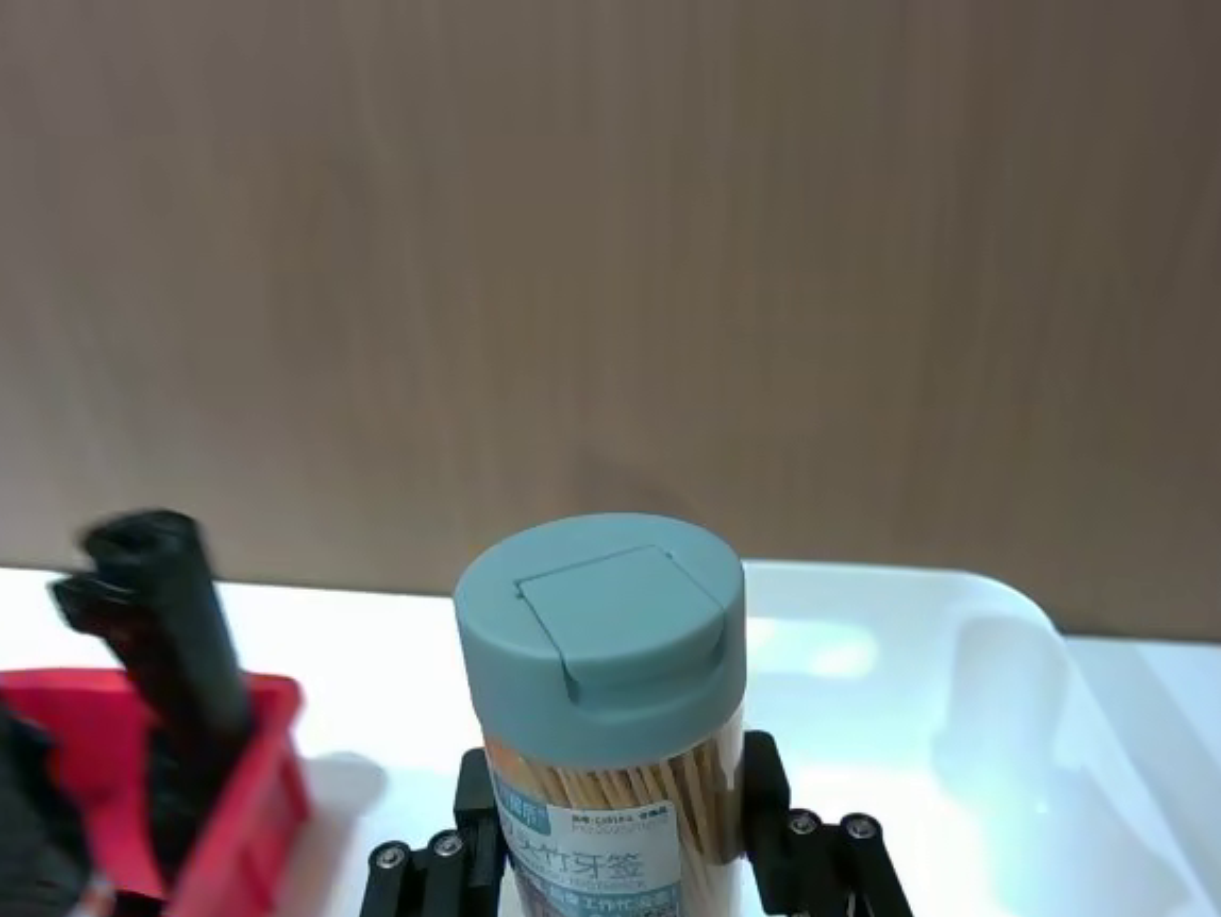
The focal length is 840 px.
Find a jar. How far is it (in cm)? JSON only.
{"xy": [600, 622], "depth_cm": 11.8}
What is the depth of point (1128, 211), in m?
0.363
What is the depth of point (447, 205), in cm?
40.9
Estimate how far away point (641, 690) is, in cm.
11.3
